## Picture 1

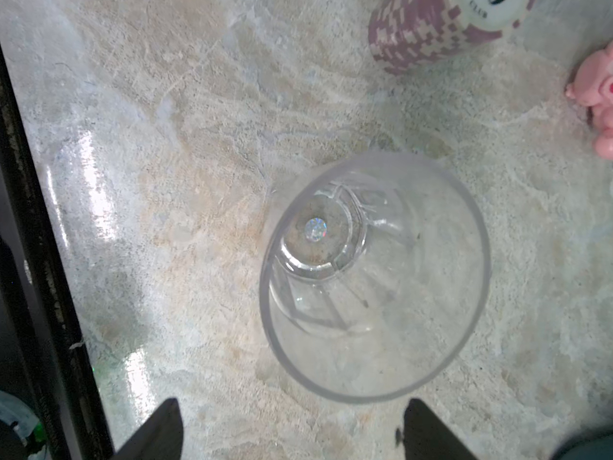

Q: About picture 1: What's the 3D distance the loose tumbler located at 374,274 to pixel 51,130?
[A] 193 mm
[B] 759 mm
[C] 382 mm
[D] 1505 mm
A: A
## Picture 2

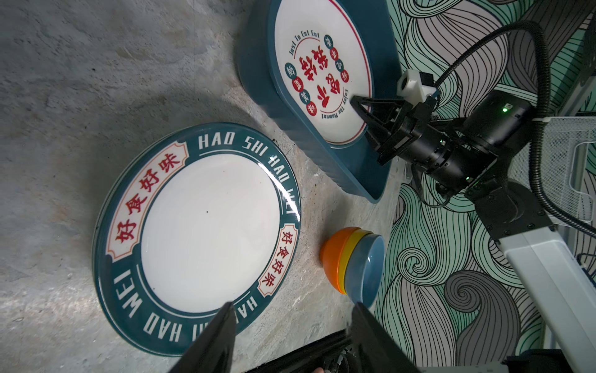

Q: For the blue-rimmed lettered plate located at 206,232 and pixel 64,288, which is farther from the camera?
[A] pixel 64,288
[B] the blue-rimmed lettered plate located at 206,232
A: B
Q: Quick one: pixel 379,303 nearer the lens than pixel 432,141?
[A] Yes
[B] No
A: B
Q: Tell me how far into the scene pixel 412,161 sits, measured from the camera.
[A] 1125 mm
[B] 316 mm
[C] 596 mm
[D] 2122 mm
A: B
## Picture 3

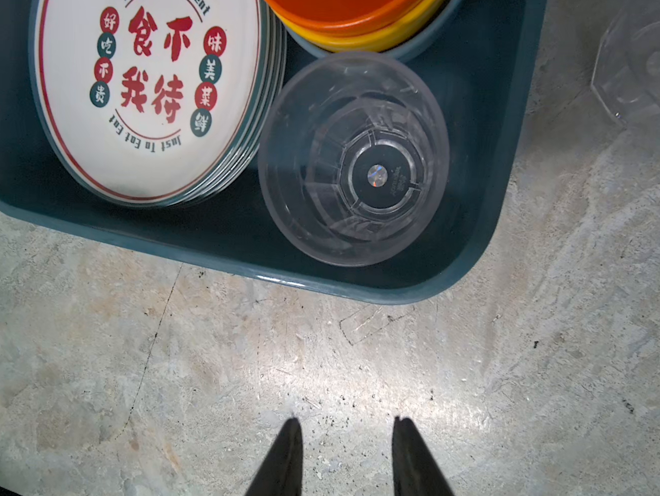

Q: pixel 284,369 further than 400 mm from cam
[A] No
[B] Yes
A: A
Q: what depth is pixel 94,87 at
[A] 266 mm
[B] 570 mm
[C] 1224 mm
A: A
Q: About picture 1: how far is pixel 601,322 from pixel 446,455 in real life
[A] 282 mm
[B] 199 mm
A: A
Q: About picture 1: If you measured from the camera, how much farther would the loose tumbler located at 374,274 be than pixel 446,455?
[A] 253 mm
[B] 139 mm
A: B
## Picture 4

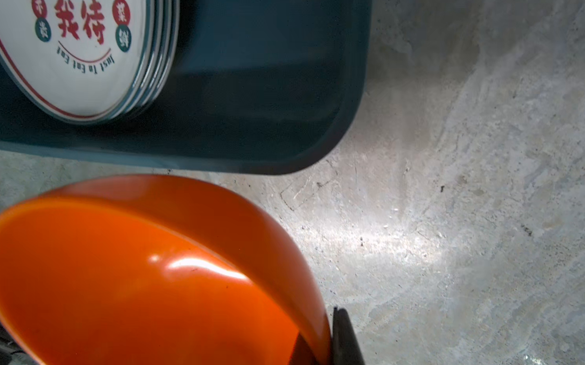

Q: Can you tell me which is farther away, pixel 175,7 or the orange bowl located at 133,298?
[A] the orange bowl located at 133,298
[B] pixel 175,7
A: B
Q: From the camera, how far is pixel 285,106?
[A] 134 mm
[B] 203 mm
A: B
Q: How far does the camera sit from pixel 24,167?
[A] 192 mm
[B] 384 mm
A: B
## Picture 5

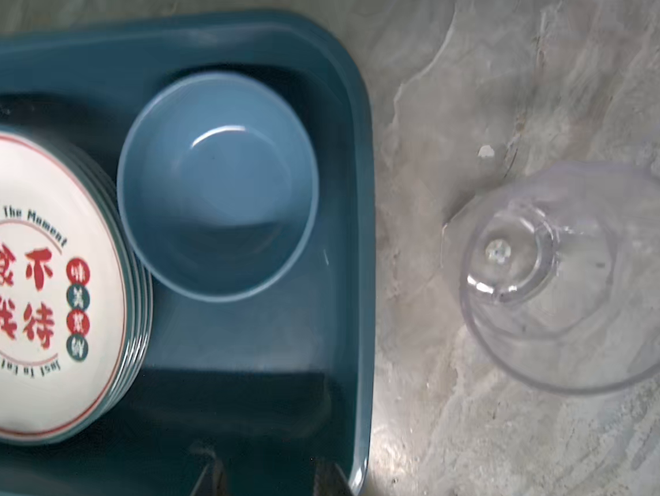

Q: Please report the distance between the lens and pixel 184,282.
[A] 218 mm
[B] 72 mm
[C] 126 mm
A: A
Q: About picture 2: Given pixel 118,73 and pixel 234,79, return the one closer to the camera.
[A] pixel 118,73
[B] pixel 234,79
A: A
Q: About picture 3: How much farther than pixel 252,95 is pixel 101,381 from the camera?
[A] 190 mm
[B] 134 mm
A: B
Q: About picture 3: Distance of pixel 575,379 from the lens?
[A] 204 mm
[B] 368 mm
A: A
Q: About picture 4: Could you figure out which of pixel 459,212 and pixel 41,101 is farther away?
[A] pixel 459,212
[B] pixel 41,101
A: B
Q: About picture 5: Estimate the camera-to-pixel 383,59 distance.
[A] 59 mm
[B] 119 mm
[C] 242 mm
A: C
